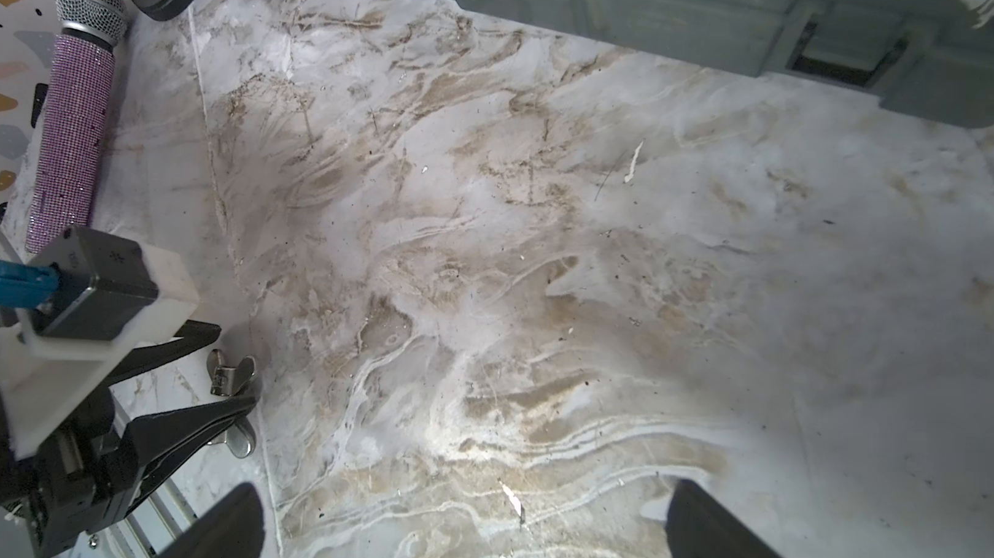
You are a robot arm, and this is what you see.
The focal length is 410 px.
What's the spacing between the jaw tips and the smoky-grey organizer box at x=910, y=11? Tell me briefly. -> The separation between the fingertips and the smoky-grey organizer box at x=910, y=11 measures 17.1 cm.
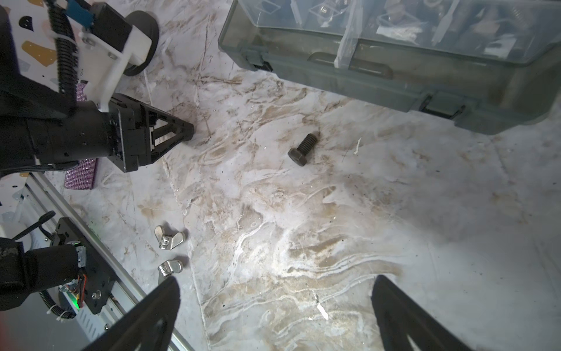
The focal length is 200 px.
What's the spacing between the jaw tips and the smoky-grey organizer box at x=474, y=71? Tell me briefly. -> The separation between the fingertips and the smoky-grey organizer box at x=474, y=71 measures 24.5 cm.
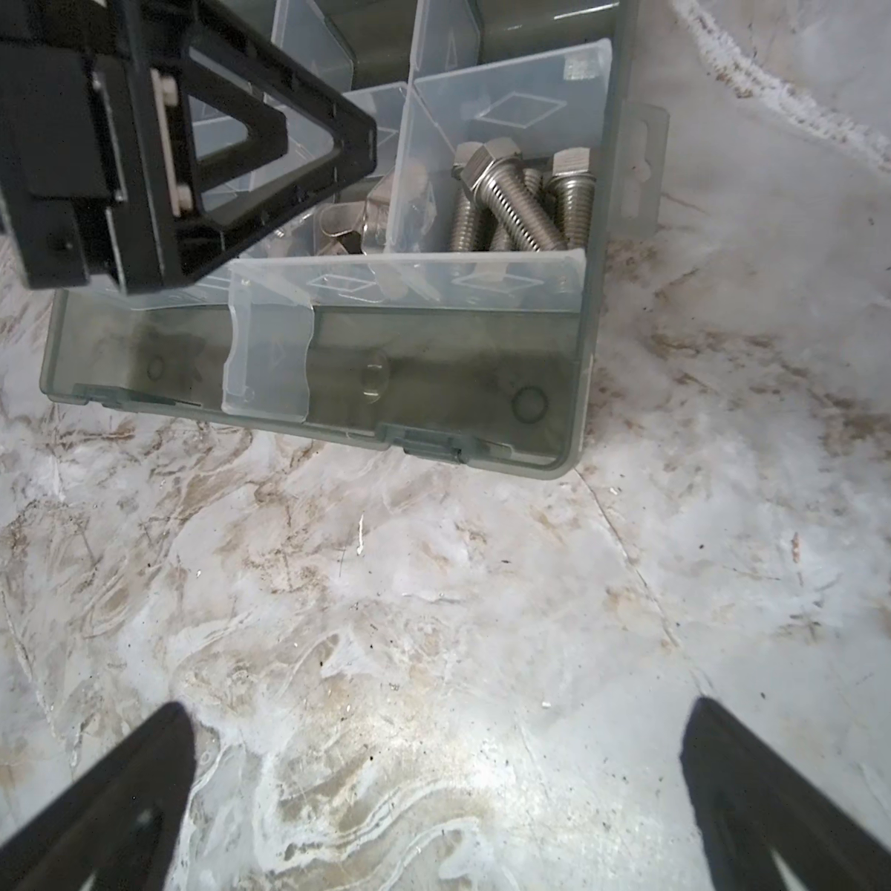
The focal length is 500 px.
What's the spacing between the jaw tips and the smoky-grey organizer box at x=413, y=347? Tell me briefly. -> The separation between the fingertips and the smoky-grey organizer box at x=413, y=347 measures 17.3 cm.
